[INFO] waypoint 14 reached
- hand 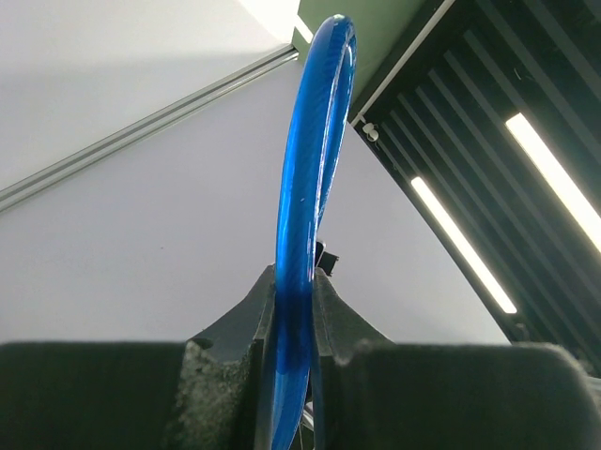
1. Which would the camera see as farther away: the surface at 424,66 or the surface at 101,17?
surface at 424,66
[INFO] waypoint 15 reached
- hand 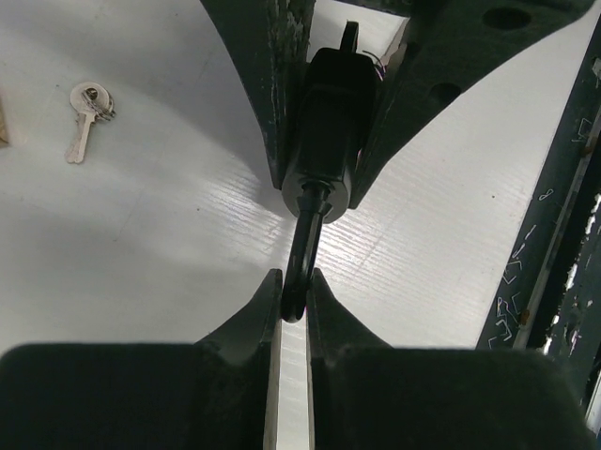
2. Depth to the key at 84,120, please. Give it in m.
0.15
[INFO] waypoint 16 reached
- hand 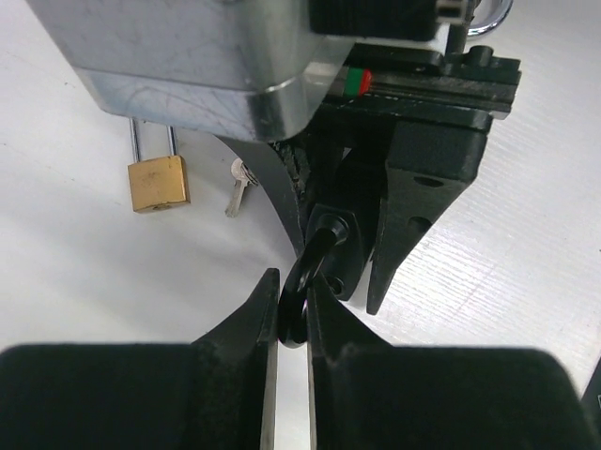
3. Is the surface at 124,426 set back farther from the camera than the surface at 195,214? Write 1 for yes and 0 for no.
0
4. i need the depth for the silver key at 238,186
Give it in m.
0.20
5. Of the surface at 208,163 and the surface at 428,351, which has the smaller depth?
surface at 428,351
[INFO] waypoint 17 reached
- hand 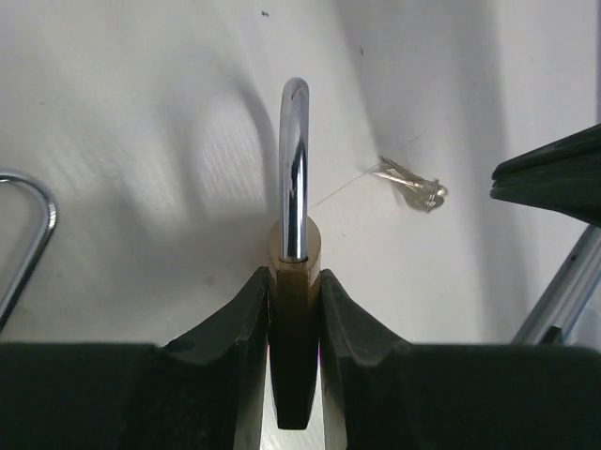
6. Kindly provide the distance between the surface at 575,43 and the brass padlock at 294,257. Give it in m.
0.41
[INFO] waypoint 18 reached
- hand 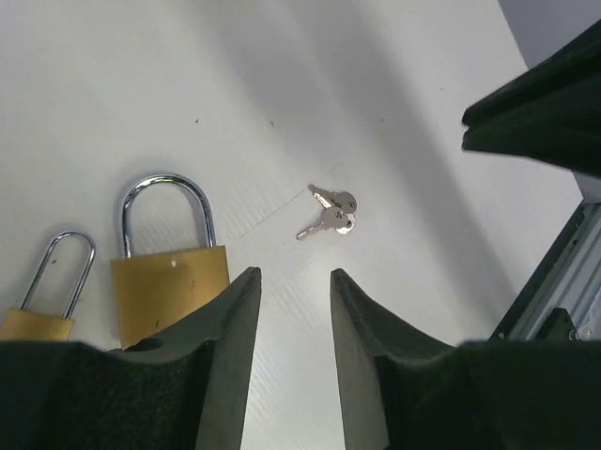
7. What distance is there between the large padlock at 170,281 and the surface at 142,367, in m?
0.18
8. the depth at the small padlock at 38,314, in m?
0.18
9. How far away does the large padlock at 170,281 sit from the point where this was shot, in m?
0.21
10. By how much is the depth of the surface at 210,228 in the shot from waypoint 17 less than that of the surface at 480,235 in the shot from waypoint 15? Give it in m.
0.06
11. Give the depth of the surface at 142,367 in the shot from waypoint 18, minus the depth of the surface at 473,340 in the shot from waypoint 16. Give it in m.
-0.15
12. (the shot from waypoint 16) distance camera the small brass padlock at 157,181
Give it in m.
0.19
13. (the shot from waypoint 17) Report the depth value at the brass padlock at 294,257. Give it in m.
0.10
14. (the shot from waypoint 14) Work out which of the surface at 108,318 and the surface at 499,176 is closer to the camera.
surface at 108,318
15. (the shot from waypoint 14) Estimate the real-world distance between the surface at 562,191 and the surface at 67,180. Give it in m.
2.12
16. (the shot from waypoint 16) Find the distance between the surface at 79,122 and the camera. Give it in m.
0.20
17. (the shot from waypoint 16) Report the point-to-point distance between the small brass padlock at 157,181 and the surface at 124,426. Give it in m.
0.18
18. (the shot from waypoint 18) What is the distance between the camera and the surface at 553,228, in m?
0.44
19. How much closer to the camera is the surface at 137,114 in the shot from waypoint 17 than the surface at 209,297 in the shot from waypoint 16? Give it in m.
0.08
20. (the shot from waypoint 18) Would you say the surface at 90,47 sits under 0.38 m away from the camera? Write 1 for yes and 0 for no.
1
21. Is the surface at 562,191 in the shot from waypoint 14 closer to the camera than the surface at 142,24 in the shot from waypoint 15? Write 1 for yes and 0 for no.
0
